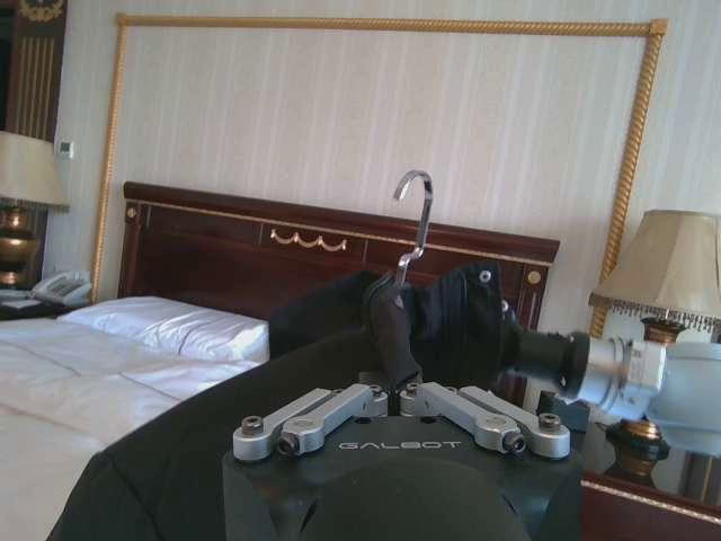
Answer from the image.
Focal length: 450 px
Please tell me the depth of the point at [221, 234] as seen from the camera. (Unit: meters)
2.01 meters
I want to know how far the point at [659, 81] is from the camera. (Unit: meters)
1.56 meters
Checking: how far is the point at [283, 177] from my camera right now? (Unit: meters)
1.98 meters
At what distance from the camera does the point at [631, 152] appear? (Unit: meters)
1.58 meters
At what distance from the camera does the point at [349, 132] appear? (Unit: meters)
1.89 meters
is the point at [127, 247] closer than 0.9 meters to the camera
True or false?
false
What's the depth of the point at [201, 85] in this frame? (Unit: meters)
2.08 meters
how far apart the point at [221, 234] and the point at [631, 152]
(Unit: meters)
1.68 meters
